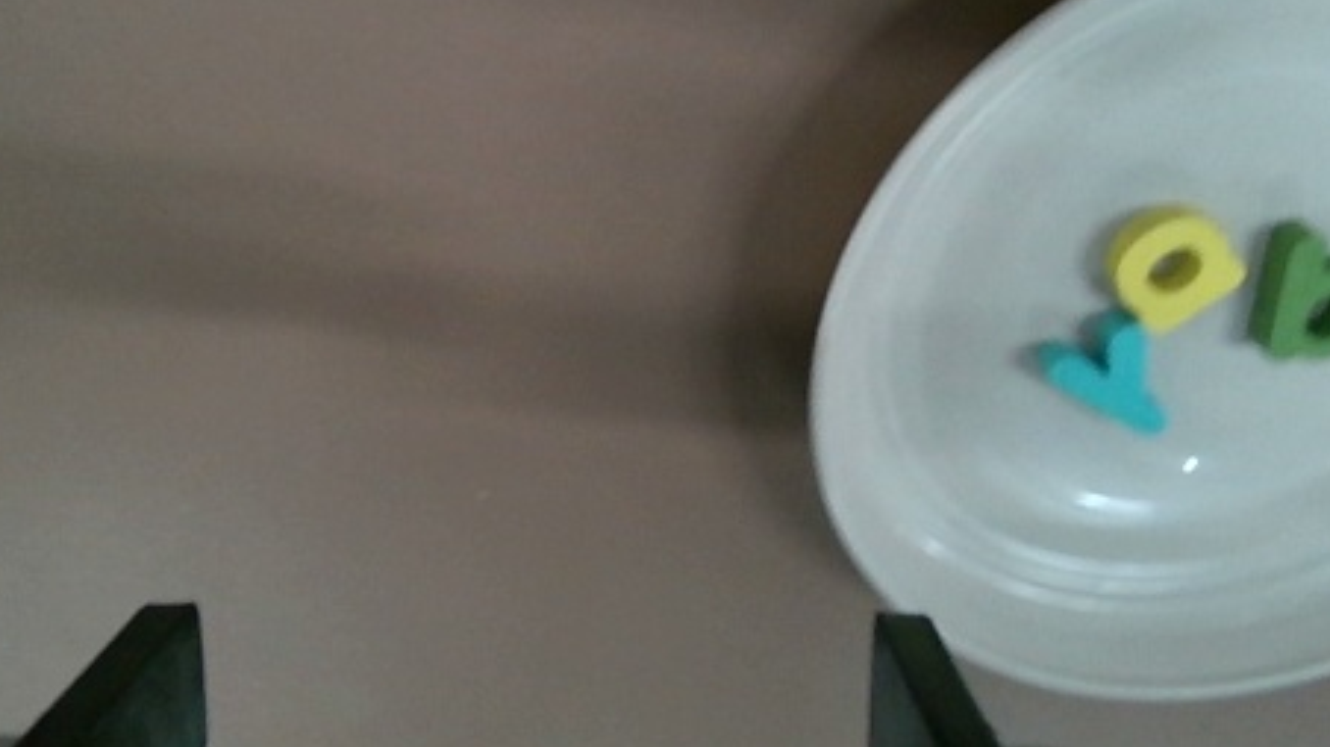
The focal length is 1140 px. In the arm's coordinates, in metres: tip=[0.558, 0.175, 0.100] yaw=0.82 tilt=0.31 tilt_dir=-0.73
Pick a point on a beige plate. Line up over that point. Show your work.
Beige plate: at (940, 483)
Spot straight below the gripper: (565, 292)
Gap right in the picture ~ 0.089 m
Gap up in the picture ~ -0.050 m
Picture right, in the arm's axes = (cos(yaw), sin(yaw)) = (cos(0.82), sin(0.82)) = (0.682, 0.731)
Picture up, in the arm's axes = (-sin(yaw), cos(yaw)) = (-0.731, 0.682)
Move = gap right * picture right + gap up * picture up = 0.089 * (0.682, 0.731) + (-0.050) * (-0.731, 0.682) = (0.097, 0.031) m
Goal = tip + move = (0.558, 0.175) + (0.097, 0.031) = (0.655, 0.206) m
Length of the move = sqrt(0.097**2 + 0.031**2) = 0.102 m
Already lined up (within 0.02 m)? 0.102 >= 0.02, so no
